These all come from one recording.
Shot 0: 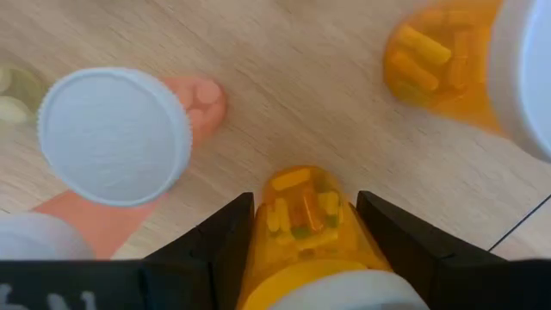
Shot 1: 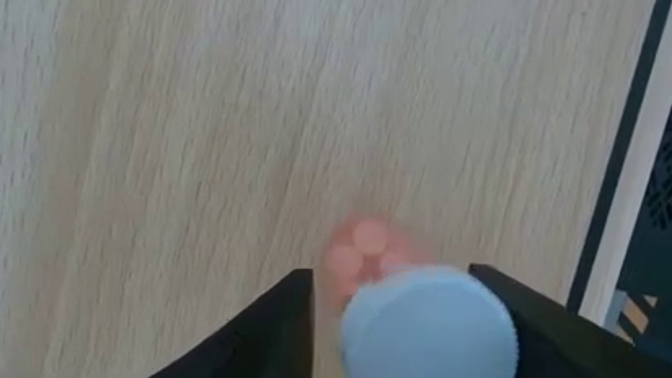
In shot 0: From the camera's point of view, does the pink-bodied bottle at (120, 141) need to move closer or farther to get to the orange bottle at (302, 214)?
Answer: farther
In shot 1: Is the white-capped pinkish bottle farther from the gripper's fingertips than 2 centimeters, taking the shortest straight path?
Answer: yes
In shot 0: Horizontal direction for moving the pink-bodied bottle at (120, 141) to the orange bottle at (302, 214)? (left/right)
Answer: right
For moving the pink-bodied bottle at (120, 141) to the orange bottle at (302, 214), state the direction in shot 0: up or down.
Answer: down
